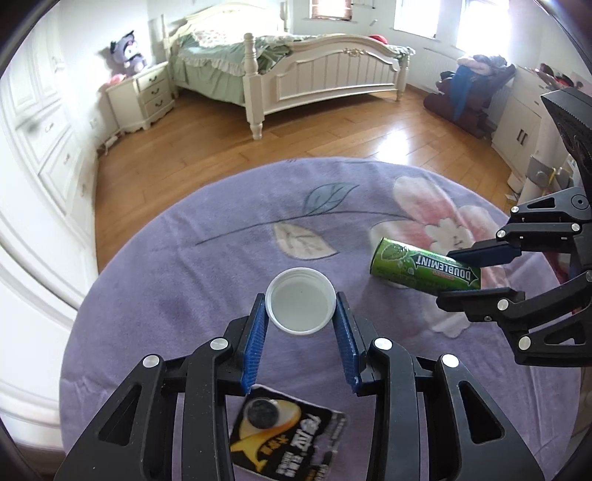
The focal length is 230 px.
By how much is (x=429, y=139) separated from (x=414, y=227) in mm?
1781

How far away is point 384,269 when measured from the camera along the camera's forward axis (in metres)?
0.136

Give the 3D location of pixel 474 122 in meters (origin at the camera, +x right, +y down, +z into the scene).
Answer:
(1.822, -1.283, 1.537)

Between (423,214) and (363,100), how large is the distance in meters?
2.261

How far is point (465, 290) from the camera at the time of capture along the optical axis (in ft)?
0.341

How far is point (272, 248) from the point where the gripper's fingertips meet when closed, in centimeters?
5.3

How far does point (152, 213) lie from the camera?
95.0cm

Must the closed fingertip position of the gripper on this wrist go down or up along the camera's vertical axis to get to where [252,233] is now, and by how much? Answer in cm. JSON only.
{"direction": "up", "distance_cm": 4.6}

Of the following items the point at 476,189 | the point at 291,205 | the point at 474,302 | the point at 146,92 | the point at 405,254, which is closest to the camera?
the point at 474,302

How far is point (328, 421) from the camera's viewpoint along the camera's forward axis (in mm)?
103

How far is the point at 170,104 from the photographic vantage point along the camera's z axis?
1812mm

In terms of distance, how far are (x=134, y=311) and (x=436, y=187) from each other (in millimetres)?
305

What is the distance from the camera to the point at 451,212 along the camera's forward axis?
19.1cm

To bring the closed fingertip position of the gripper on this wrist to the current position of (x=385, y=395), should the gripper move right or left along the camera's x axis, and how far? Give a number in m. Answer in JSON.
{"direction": "right", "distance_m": 0.026}

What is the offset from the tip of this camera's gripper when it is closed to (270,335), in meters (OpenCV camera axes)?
(-0.016, 0.020, 0.004)

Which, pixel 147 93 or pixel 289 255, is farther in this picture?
pixel 147 93

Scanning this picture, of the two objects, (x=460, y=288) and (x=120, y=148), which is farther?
(x=120, y=148)

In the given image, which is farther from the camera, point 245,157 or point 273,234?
point 245,157

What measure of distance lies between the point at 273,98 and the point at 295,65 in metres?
0.273

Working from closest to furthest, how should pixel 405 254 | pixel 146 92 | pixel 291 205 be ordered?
pixel 405 254 → pixel 291 205 → pixel 146 92

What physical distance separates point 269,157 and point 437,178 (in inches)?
43.22

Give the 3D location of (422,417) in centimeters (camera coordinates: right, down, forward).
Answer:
(7.5, 10.1, 9.2)

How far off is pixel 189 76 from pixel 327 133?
1552mm

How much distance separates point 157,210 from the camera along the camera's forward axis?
0.963 m

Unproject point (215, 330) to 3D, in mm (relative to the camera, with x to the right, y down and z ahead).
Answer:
(-52, 53, 134)

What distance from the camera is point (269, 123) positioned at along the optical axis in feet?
4.766

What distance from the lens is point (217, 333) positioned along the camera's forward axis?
0.133 meters
